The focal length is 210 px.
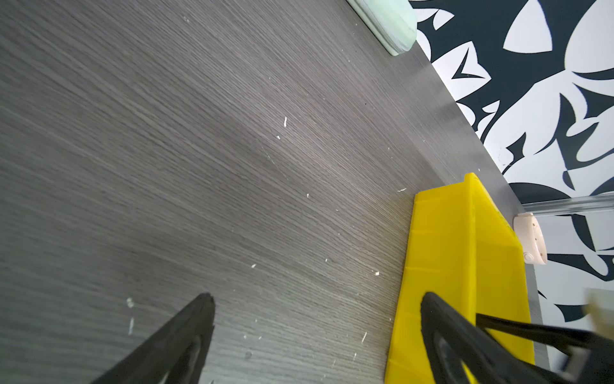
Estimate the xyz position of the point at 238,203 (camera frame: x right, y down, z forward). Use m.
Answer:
(-0.052, 0.011, 0.161)

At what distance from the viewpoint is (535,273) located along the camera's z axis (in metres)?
0.671

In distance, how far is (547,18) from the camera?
0.380 m

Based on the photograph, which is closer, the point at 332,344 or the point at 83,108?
the point at 83,108

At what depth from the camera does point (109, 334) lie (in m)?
0.109

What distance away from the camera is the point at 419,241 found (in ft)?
0.862

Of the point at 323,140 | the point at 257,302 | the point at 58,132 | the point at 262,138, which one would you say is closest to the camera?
the point at 58,132

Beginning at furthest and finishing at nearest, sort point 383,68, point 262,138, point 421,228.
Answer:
point 383,68
point 421,228
point 262,138

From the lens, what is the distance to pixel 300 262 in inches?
7.16

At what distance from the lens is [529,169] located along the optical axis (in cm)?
63.3

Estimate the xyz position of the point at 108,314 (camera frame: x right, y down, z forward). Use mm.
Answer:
(-103, 61, 110)

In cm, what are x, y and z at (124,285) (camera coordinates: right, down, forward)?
(-9.9, 4.9, 11.6)

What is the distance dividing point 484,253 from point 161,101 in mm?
436

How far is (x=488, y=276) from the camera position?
0.311 meters

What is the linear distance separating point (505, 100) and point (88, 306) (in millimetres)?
741

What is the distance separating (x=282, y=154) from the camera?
0.192 meters

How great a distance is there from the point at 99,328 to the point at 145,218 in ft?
0.176

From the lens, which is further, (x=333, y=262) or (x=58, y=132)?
(x=333, y=262)

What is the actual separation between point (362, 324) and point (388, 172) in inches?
6.69

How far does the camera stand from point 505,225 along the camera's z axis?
292mm

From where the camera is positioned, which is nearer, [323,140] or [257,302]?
[257,302]

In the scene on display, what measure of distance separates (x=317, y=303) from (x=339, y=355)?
0.047 meters

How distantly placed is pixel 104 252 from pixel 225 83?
13.3 cm
